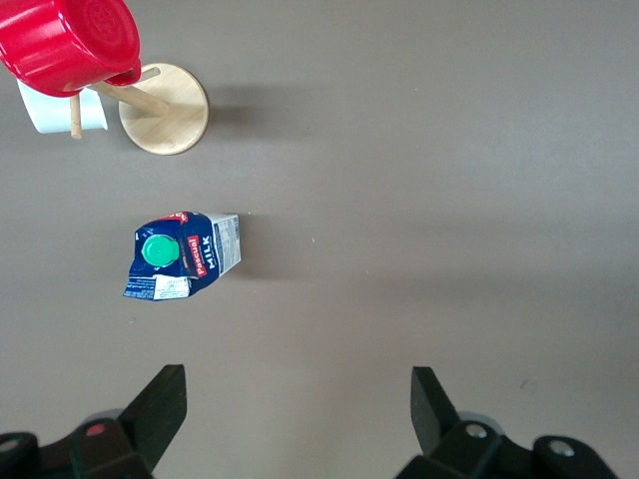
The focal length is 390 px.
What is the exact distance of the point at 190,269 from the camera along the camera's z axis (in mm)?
405

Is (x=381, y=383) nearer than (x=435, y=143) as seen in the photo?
No

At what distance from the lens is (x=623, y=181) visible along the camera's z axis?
55.6 centimetres

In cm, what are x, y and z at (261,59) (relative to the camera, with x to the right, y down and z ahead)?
(-8.6, -25.8, 53.9)

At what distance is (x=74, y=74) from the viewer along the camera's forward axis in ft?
0.911

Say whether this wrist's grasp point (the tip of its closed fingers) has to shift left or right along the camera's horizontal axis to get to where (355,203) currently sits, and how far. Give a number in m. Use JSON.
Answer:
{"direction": "right", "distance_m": 0.059}

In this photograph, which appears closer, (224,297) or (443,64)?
(443,64)

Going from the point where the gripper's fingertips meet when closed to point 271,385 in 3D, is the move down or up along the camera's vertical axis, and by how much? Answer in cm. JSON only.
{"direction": "down", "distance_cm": 16.5}

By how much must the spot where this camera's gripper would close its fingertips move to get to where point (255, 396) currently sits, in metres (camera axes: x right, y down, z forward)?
(-0.098, 0.184, 0.457)

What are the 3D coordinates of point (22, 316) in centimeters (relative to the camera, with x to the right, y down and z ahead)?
(-47.5, 11.6, 60.7)

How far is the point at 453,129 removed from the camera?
1.802ft

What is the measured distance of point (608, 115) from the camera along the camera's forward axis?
1.779 feet

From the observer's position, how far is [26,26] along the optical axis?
0.252m

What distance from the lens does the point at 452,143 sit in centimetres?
55.2

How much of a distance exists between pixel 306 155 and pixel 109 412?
0.524m

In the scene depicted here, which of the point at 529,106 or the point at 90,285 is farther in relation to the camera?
the point at 90,285

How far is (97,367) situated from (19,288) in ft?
0.562

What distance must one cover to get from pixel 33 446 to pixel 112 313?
56.8 cm

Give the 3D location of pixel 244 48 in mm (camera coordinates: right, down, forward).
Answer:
(-110, -273, 537)

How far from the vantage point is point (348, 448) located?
24.92 inches

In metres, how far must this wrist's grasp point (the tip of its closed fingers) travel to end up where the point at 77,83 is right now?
0.284

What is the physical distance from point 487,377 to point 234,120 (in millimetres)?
552

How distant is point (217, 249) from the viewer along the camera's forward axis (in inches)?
18.83

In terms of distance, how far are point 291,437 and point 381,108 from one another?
535 millimetres

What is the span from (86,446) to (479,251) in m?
0.563
